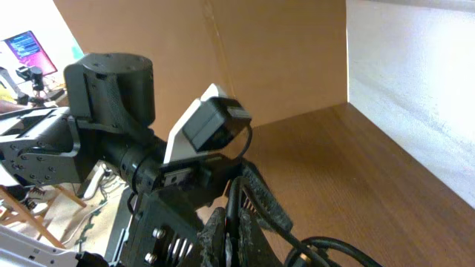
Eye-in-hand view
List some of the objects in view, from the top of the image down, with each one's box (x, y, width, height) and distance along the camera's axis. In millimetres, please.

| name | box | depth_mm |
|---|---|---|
| brown cardboard sheet | [54, 0, 293, 139] | 816 |
| wooden stool | [0, 185, 87, 63] | 1572 |

